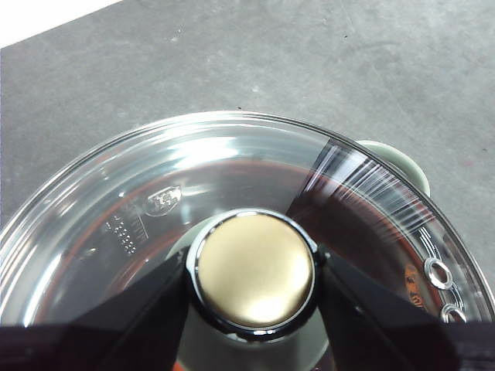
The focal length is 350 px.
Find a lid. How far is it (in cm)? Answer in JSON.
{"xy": [107, 219], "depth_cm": 18.1}
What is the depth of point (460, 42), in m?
0.539
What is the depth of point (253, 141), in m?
0.203
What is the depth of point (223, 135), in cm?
20.2
